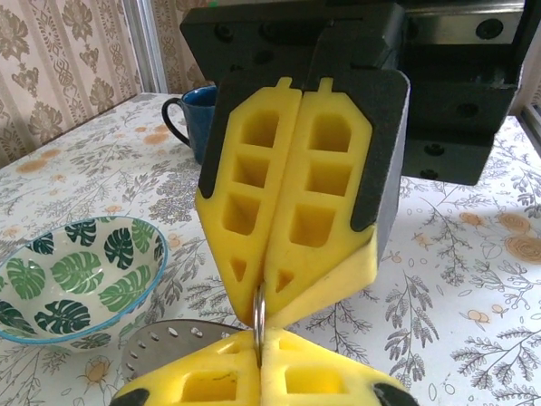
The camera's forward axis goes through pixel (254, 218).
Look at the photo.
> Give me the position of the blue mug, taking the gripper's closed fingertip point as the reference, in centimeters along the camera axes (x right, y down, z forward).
(-6.2, -15.9, 32.3)
